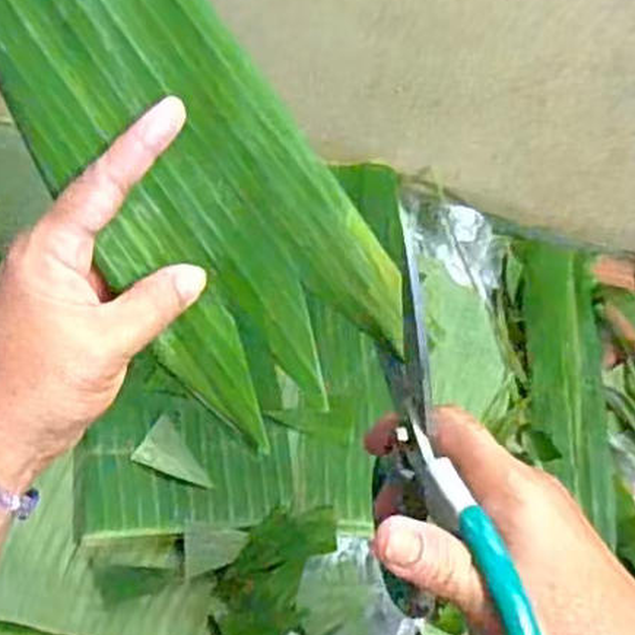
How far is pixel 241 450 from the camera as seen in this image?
0.537m

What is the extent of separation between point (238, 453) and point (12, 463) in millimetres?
231

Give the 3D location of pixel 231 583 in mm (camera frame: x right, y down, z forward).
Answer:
(-51, 154, 498)

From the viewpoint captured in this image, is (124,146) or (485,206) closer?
(124,146)

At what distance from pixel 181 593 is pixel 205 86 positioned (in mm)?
304

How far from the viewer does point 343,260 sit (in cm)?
35.5

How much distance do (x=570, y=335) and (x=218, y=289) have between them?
37.7 centimetres

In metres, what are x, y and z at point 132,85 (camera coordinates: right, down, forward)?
(-0.077, -0.096, 0.343)

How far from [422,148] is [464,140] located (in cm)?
3.2

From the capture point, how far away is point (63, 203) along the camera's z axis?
32.6cm

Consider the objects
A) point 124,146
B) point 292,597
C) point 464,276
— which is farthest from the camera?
point 464,276

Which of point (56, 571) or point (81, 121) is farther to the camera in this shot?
point (56, 571)

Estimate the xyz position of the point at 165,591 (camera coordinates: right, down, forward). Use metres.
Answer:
(-0.091, 0.163, 0.504)

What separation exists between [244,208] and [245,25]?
0.806 feet

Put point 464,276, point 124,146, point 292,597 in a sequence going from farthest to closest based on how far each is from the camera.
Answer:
1. point 464,276
2. point 292,597
3. point 124,146

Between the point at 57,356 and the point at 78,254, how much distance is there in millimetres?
43

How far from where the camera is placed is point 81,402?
0.321 meters

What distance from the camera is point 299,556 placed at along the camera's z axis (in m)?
0.502

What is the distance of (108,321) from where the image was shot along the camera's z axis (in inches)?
12.77

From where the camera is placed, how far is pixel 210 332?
0.359 meters

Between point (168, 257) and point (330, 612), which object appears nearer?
point (168, 257)

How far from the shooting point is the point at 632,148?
23.53 inches

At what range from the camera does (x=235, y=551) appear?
506 mm
